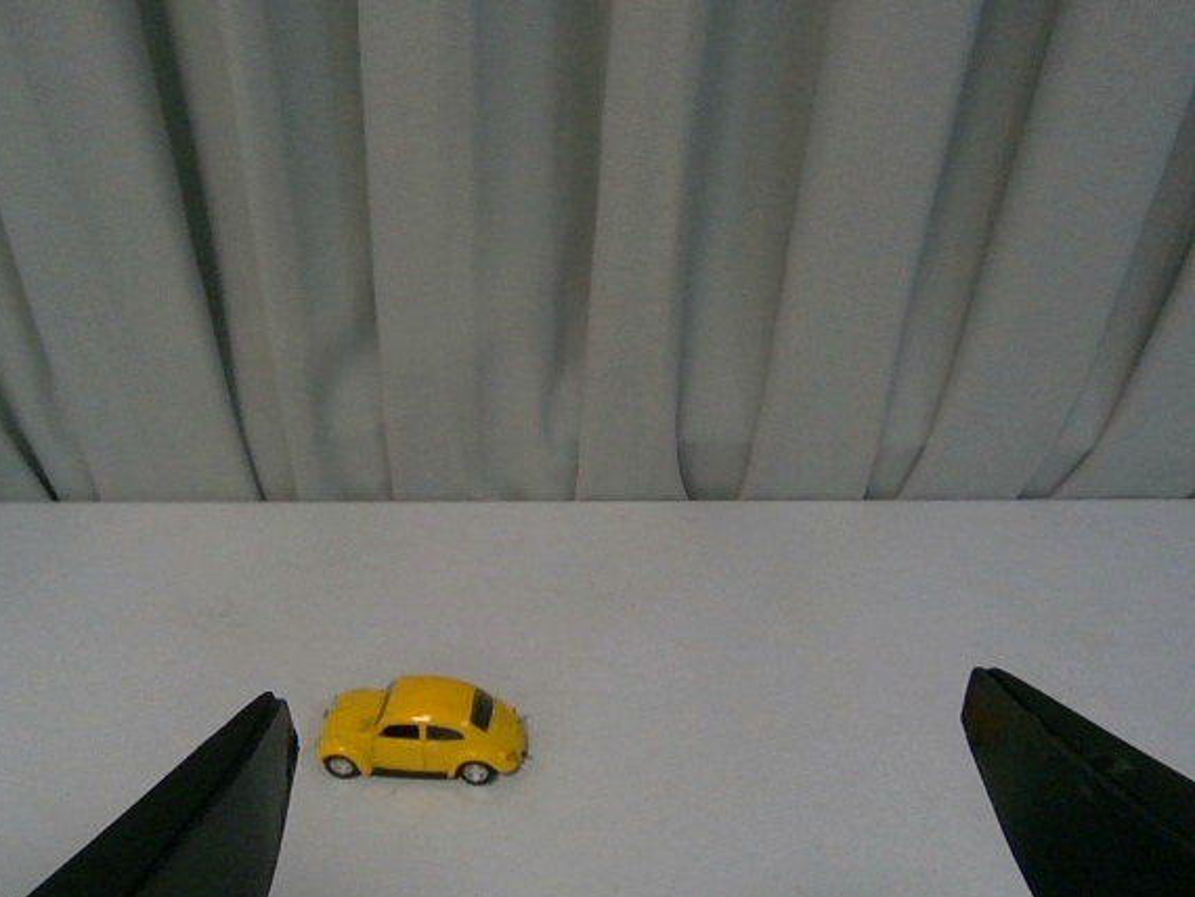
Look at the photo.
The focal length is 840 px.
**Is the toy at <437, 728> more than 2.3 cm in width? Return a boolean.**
true

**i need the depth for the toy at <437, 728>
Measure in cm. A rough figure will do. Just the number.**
39

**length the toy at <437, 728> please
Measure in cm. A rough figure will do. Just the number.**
10

